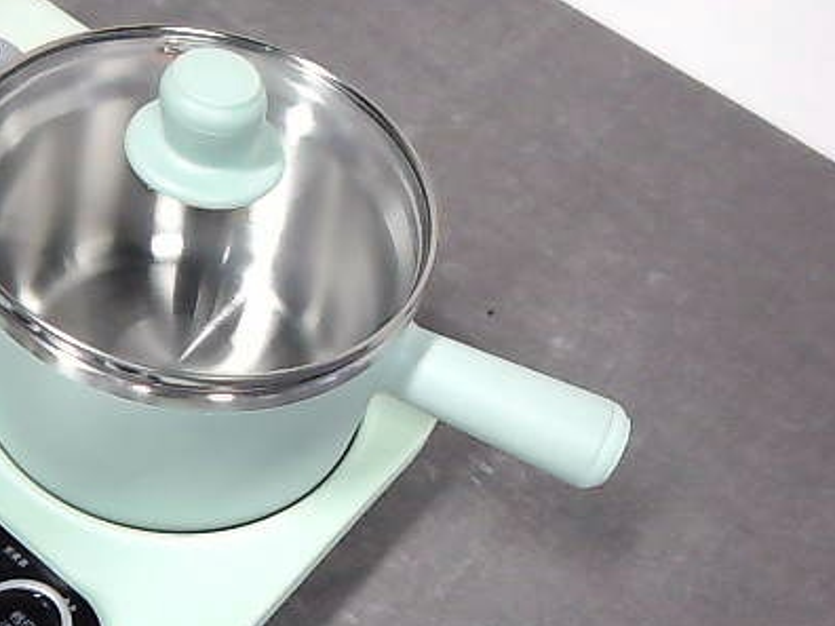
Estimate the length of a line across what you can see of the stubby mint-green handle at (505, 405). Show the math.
Actual size: about 2.9 cm
Opposite edges: (487, 444), (523, 368)
Size in the image = sqrt((523 - 487)^2 + (444 - 368)^2) = 84 px
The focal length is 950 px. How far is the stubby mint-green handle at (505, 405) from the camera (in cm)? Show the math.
Distance from the camera = focal length * actual size / size in the image = 950 * 2.9 / 84 = 32.8 cm
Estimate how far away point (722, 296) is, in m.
0.541
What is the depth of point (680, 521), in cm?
45.1
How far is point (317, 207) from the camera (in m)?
0.336
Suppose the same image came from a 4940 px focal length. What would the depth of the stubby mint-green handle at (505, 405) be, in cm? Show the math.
Distance from the camera = focal length * actual size / size in the image = 4940 * 2.9 / 84 = 170.5 cm
